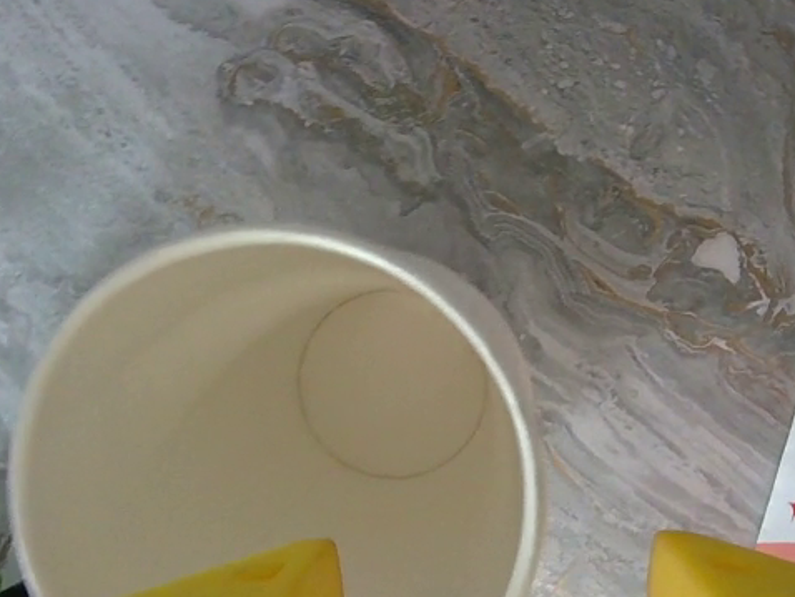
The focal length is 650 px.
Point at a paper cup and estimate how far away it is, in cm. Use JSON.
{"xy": [363, 403], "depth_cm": 21.8}
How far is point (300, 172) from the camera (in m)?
0.278
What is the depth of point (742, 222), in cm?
27.1
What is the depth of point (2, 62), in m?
0.280
